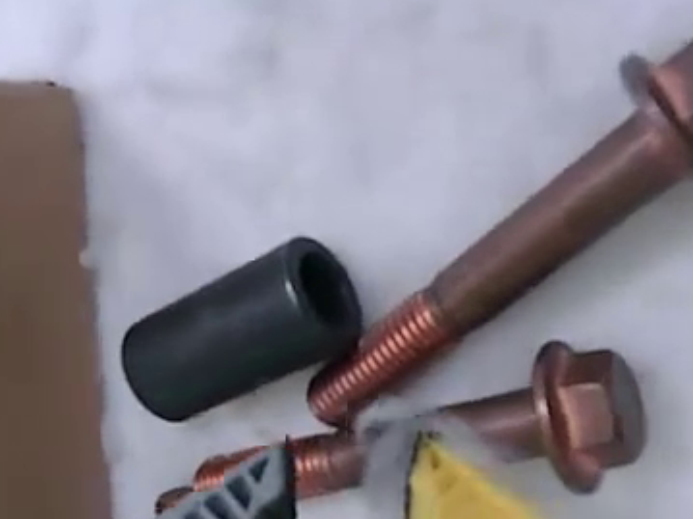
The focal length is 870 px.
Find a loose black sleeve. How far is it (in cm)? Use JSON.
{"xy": [240, 330], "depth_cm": 13.2}
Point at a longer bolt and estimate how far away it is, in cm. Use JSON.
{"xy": [564, 220], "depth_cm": 11.2}
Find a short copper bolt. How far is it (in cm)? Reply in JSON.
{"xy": [564, 415], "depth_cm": 11.8}
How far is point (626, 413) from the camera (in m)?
0.118
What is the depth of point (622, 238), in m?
0.121
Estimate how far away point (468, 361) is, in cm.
13.5
